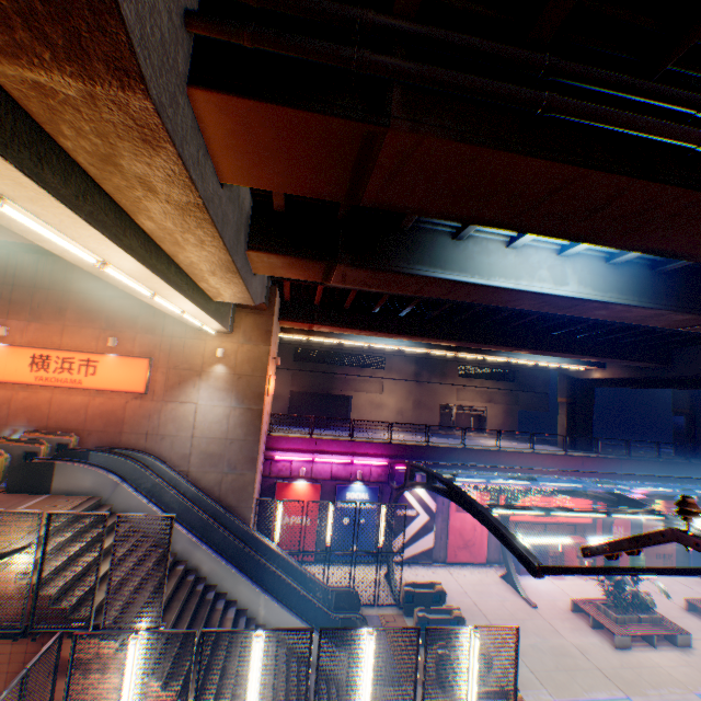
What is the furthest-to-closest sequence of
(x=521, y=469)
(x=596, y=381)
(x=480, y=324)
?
1. (x=596, y=381)
2. (x=480, y=324)
3. (x=521, y=469)

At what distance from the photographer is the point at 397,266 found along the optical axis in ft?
33.5

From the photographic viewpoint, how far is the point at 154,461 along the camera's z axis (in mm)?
15258

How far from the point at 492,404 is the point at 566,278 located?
122 ft

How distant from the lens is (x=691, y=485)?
58.4ft

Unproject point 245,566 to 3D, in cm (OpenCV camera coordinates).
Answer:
(-408, 845, 1369)

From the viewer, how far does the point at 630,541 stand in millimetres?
3031

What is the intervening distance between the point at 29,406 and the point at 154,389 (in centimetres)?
507

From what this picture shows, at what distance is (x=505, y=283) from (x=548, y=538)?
19.5 metres

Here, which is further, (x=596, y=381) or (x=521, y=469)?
(x=596, y=381)

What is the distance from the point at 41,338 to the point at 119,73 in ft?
55.6

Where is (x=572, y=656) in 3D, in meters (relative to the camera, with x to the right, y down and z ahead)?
(9.33, 12.88, 14.74)

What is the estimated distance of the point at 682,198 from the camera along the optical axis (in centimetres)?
554

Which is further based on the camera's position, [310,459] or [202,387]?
[310,459]

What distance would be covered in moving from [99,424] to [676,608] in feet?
102

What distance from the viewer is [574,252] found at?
10672 millimetres

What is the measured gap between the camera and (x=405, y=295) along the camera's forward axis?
1834 cm

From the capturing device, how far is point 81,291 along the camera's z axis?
15.8 m

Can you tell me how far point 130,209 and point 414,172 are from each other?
4646 millimetres

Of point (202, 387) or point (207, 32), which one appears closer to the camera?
point (207, 32)

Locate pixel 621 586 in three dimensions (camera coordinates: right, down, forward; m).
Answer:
(12.93, 11.26, 16.72)

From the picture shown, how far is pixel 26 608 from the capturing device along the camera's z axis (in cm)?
720

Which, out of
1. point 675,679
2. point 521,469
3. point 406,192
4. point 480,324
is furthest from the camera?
point 480,324
